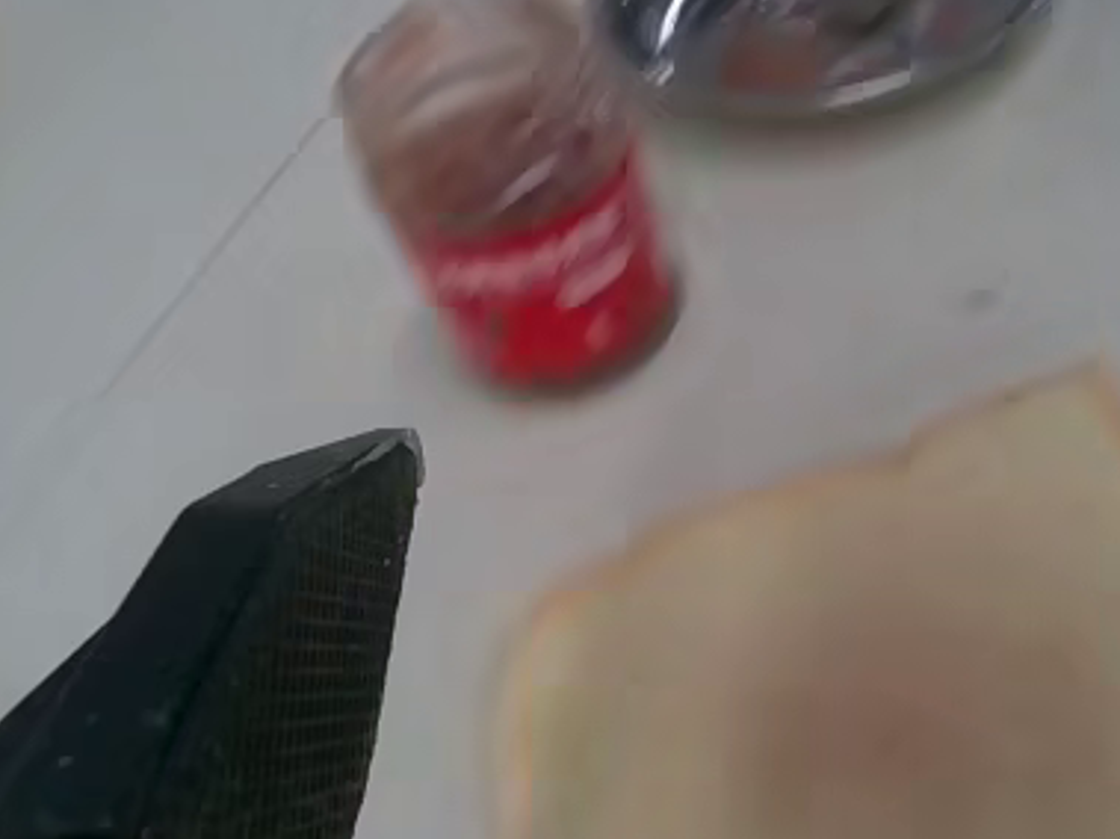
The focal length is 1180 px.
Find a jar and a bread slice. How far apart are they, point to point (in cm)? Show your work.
Jar: pixel (494, 131), depth ≈ 22.3 cm
Bread slice: pixel (902, 766), depth ≈ 18.6 cm
Gap in the image plane ≈ 13.0 cm
Depth gap = 22.3 - 18.6 = 3.7 cm
Distance = √(gap in the image plane² + depth gap²) = √(13.0² + 3.7²) = 13.5 cm
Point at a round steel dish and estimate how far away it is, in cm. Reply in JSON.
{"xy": [763, 1], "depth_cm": 36.2}
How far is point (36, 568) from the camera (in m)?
0.274
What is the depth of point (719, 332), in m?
0.277
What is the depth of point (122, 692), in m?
0.062
